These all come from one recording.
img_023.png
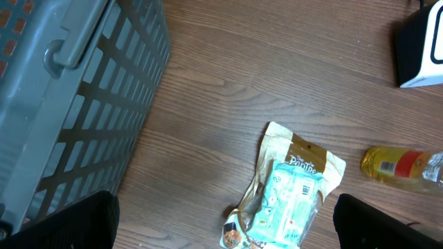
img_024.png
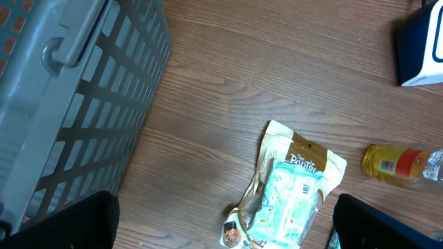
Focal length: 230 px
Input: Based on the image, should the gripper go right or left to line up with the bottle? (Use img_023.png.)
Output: right
